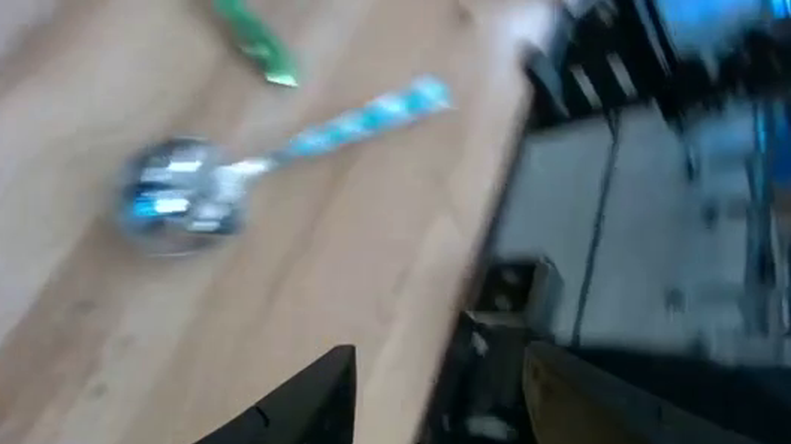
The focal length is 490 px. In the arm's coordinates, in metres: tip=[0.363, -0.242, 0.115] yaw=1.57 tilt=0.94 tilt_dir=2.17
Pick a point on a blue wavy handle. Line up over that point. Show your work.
Blue wavy handle: at (419, 102)
Going straight down, the gripper lands at: (198, 348)
Error right in the picture ≈ 0.118 m
Error up in the picture ≈ 0.138 m
Picture right, in the arm's axes = (cos(yaw), sin(yaw)) = (cos(1.57), sin(1.57)) = (0.001, 1.000)
Picture up, in the arm's axes = (-sin(yaw), cos(yaw)) = (-1.000, 0.001)
Move = error right × picture right + error up × picture up = 0.118 × (0.001, 1.000) + 0.138 × (-1.000, 0.001) = (-0.138, 0.118) m
Goal = tip + move = (0.363, -0.242) + (-0.138, 0.118) = (0.225, -0.124) m
Length of the move = √((-0.138)² + 0.118²) = 0.182 m
Lined up before moving (within 0.02 m)? 0.182 ≥ 0.02, so no
